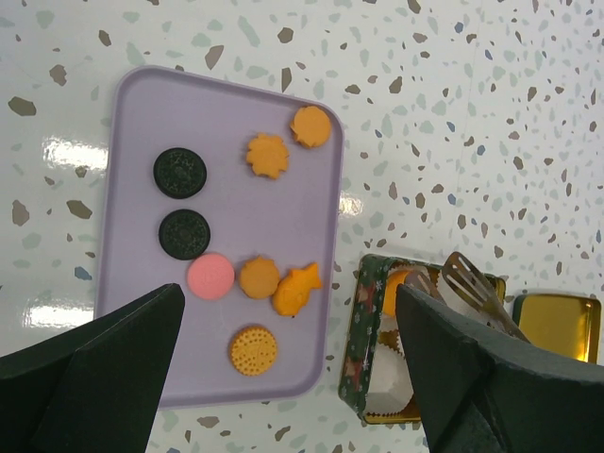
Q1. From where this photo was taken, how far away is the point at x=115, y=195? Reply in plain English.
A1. The estimated depth of the point at x=115, y=195 from the camera is 32.1 centimetres.

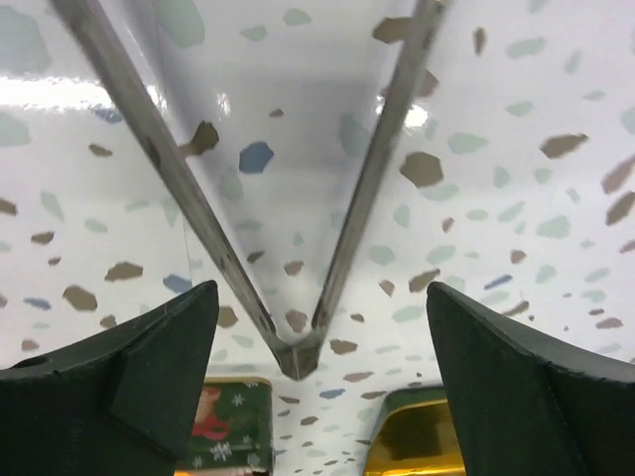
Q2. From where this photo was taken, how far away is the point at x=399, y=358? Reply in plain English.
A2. The estimated depth of the point at x=399, y=358 from the camera is 26.1 centimetres.

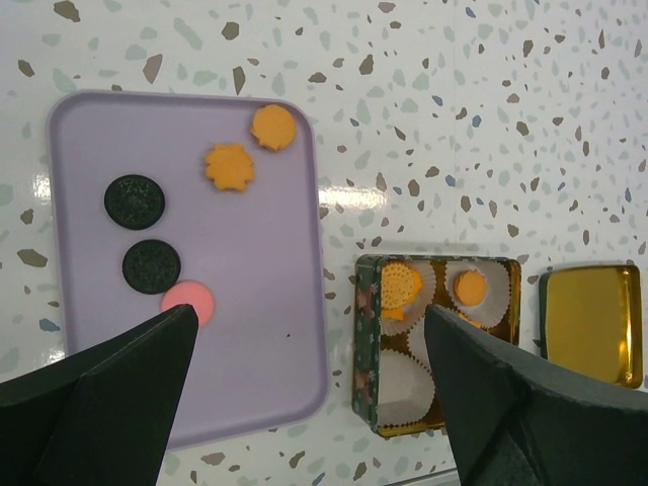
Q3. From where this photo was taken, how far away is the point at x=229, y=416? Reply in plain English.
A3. The estimated depth of the point at x=229, y=416 from the camera is 36.3 centimetres.

